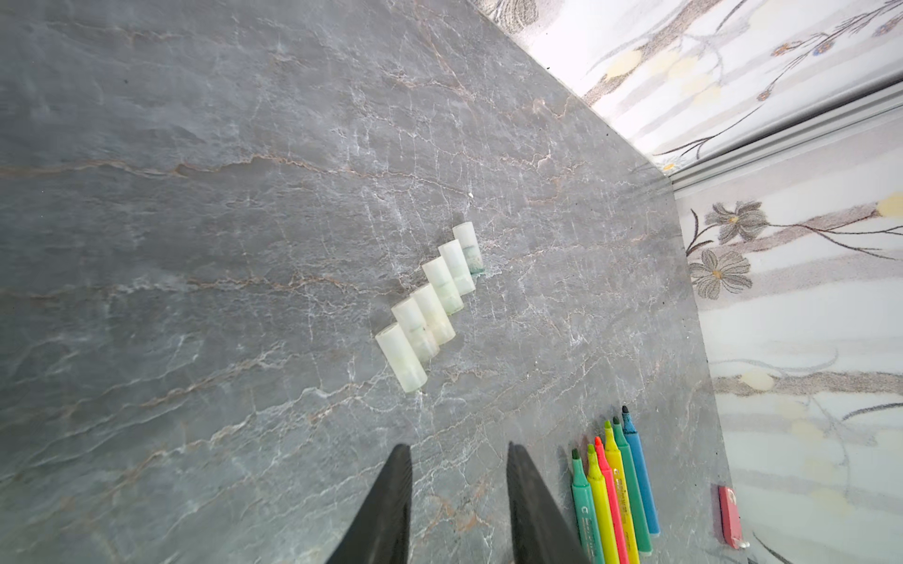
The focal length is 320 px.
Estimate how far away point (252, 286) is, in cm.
14.8
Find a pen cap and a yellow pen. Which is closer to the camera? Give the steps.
Pen cap: at (390, 337), depth: about 17.3 cm
Yellow pen: at (613, 455), depth: about 30.1 cm
Depths: 17.3 < 30.1
Closer: pen cap
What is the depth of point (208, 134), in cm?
14.8
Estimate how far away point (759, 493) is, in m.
0.59
